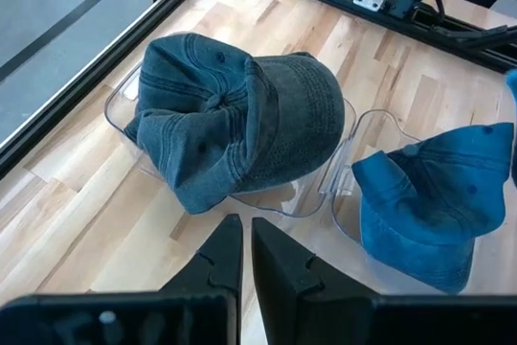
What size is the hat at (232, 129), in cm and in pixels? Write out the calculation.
True size ≈ 20.4 cm
Edge pixels: (135, 113), (334, 147)
Size in the image = √((334 − 135)² + (147 − 113)²) = 202 px
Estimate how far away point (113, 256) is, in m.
0.363
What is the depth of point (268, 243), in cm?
8.2
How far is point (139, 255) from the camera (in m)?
0.366
